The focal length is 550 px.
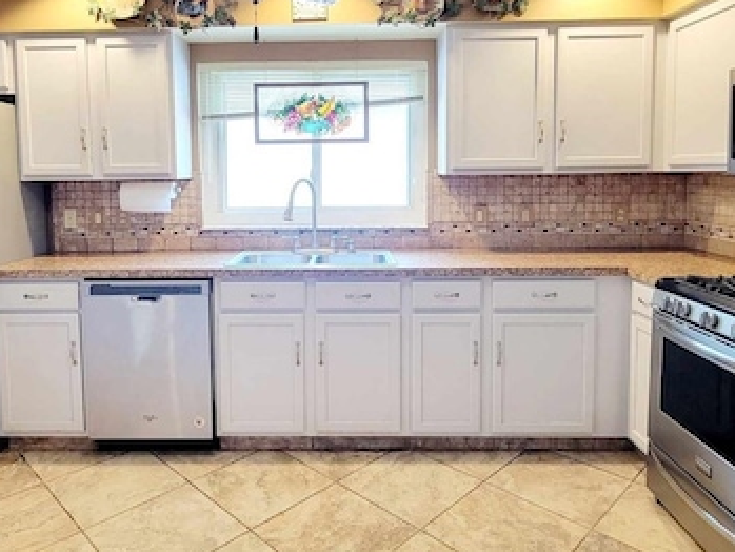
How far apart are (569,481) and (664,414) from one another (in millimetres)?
540

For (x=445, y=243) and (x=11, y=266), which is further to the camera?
(x=445, y=243)

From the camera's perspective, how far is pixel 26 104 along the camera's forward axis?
2660 millimetres

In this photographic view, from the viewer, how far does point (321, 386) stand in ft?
8.90

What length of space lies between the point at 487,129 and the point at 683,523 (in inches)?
71.8

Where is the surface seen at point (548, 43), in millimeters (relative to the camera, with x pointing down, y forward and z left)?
(-1190, 2697, -909)

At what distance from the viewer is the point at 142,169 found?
2.78 m

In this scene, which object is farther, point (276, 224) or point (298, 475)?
point (276, 224)

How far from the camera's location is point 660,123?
2.77m

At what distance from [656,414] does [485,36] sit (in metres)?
1.87

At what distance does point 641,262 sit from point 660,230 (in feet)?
1.94

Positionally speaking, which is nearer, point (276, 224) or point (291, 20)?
point (291, 20)

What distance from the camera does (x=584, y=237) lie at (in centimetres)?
316

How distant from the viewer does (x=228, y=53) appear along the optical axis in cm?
300

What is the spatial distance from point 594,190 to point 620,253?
39cm

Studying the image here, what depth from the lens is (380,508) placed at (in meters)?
2.35

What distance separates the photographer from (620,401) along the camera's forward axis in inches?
108

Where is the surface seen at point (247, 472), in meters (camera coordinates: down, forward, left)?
(0.87, 2.59, 0.56)

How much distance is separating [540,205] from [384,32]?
131cm

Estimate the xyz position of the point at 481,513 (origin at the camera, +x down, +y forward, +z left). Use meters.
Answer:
(0.91, 2.34, -0.44)

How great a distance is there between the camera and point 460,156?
2801mm
